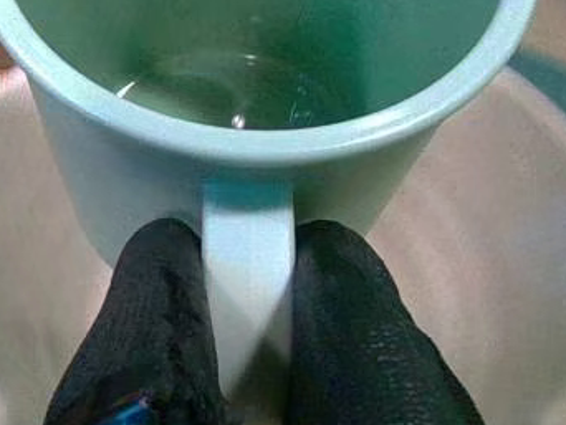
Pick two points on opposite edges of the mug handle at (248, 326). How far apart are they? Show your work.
Physical size ≈ 3.0 cm
Edge pixels: (248, 182), (248, 419)
Apparent size = 419 − 182 = 237 px
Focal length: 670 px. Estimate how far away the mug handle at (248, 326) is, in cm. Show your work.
Depth = focal length × physical size ÷ apparent size = 670 × 3.0 ÷ 237 = 8.5 cm
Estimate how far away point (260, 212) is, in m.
0.084
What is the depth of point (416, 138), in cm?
8.2
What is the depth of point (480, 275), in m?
0.167
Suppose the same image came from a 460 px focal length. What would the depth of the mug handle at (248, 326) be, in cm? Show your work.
Depth = focal length × physical size ÷ apparent size = 460 × 3.0 ÷ 237 = 5.8 cm
